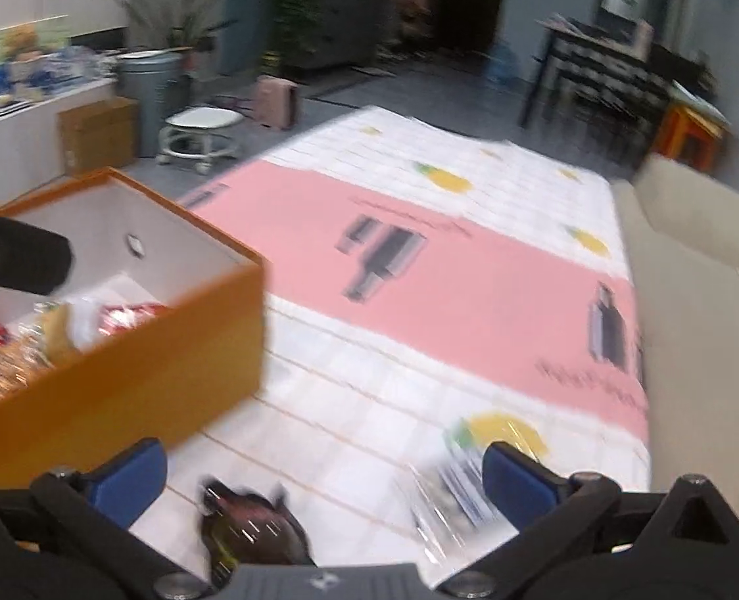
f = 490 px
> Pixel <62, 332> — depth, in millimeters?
Around 285 millimeters.
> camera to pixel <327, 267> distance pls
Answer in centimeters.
I'd estimate 48.7 centimeters.
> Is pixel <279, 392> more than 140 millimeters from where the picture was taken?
Yes.
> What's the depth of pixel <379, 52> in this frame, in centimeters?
Looks like 389.5 centimeters.
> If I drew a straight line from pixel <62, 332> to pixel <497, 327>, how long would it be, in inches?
~14.3 inches
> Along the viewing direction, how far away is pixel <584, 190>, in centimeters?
The depth is 82.9 centimeters.
